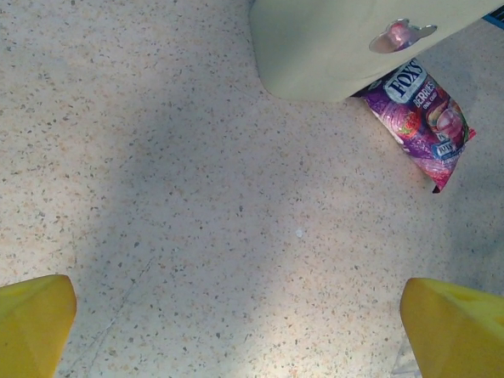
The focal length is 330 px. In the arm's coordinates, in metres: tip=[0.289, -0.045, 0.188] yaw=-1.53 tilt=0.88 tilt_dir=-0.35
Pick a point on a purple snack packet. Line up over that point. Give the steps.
Purple snack packet: at (420, 114)
Spot straight below the gripper: (139, 286)
Offset right in the image ~ 0.293 m
Offset up in the image ~ 0.189 m
Image right, in the arm's axes = (cos(yaw), sin(yaw)) = (cos(-1.53), sin(-1.53)) = (0.041, -0.999)
Image up, in the arm's axes = (-sin(yaw), cos(yaw)) = (0.999, 0.041)
Move = offset right * image right + offset up * image up = 0.293 * (0.041, -0.999) + 0.189 * (0.999, 0.041) = (0.201, -0.285) m
New position = tip + move = (0.289, -0.045) + (0.201, -0.285) = (0.490, -0.330) m
Distance to move = sqrt(0.201**2 + (-0.285)**2) = 0.349 m
Already lined up (within 0.02 m)? 0.349 >= 0.02, so no
